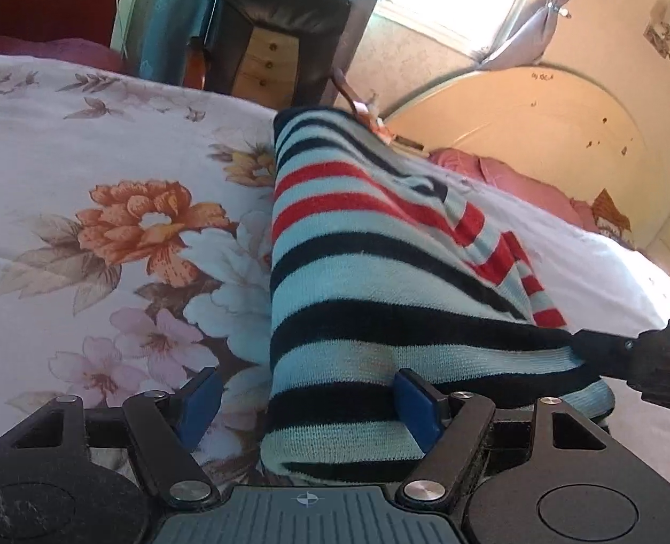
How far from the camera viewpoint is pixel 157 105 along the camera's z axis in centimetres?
32.2

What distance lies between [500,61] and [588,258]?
1.291 m

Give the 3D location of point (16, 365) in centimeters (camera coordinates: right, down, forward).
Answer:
(-13.3, 3.9, 12.5)

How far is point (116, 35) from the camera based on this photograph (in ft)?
3.795

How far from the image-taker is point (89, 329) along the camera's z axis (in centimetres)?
15.6

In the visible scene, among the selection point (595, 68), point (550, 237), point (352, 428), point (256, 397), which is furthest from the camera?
point (595, 68)

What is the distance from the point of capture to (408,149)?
1.601m

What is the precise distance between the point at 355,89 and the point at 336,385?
1.620 meters

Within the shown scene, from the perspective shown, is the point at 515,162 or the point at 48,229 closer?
the point at 48,229

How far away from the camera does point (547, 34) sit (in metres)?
1.279

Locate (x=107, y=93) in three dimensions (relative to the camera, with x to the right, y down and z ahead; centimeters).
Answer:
(-21.1, -17.1, 30.7)

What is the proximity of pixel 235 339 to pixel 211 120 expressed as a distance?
0.237 metres

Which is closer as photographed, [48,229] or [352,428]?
[352,428]

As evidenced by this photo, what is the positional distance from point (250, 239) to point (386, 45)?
4.918 ft

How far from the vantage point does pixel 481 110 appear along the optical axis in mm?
1569

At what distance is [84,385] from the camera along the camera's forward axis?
0.137 meters

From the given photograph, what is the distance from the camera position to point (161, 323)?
17.7 cm

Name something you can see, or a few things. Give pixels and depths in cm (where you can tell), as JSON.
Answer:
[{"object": "dark chair", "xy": [275, 17], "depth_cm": 107.8}, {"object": "white bedspread", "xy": [14, 188], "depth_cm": 18.9}, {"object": "small knitted sweater", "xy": [351, 295]}]
